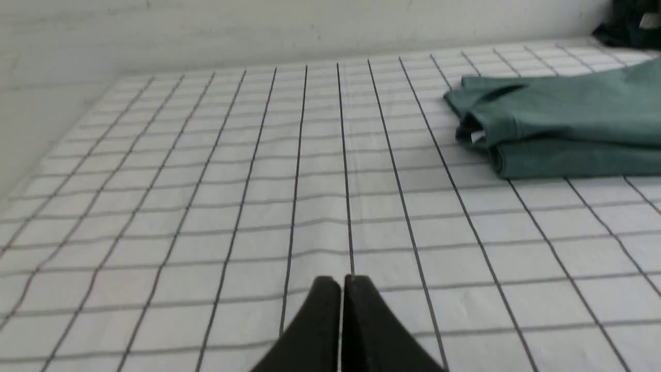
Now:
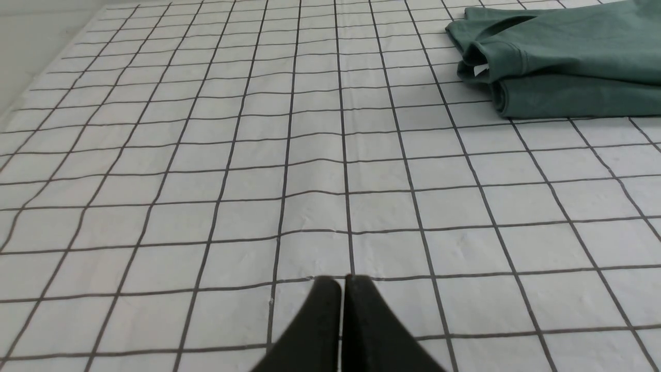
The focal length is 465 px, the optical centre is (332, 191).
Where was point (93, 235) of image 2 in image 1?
[103, 296]
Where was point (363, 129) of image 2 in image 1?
[366, 190]
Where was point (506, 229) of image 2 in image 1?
[509, 287]
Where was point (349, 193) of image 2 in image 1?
[353, 252]
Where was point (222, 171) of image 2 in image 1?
[230, 233]
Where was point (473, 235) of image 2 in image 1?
[476, 292]
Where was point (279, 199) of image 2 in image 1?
[285, 259]
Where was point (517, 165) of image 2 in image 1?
[517, 224]
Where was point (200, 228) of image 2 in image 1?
[207, 288]
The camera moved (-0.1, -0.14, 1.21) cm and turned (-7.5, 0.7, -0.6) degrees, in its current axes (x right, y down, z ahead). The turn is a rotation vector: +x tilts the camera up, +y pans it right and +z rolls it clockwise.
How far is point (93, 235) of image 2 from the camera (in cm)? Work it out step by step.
Same point in image 1: (103, 296)
Lens distortion: small
Corrected for the turn = (103, 296) rotated by (7.5, -0.7, 0.6) degrees = (100, 232)
Parallax in x = 100 - 93 = 7 px, too small to triangulate
Depth by eye: about 31.6 cm
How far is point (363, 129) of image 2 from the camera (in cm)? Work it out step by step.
Same point in image 1: (366, 190)
Lens distortion: small
Corrected for the turn = (366, 190) rotated by (7.5, -0.7, 0.6) degrees = (361, 129)
Parallax in x = 361 - 363 = -2 px, too small to triangulate
Depth by eye: about 39.5 cm
